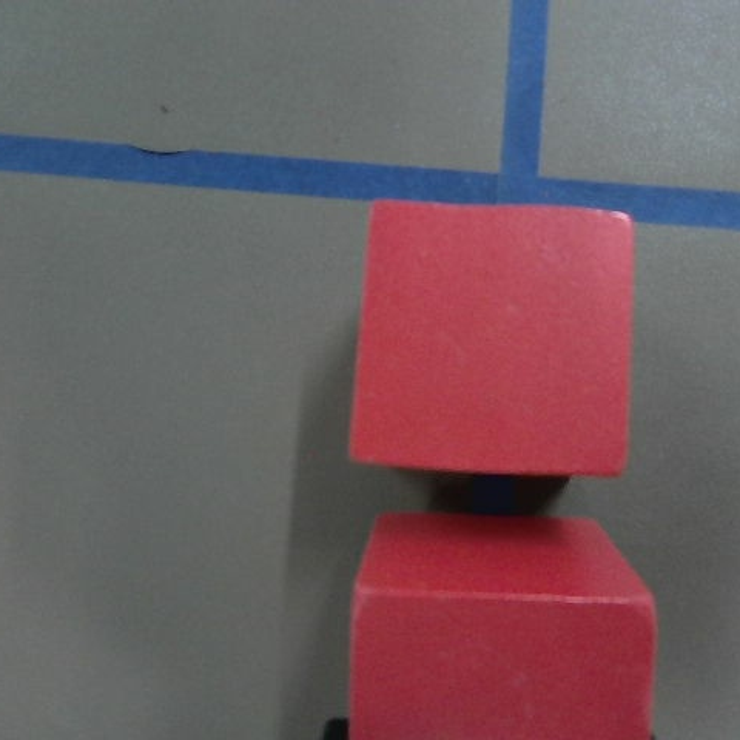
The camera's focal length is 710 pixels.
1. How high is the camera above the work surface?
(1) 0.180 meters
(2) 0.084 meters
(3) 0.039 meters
(1)
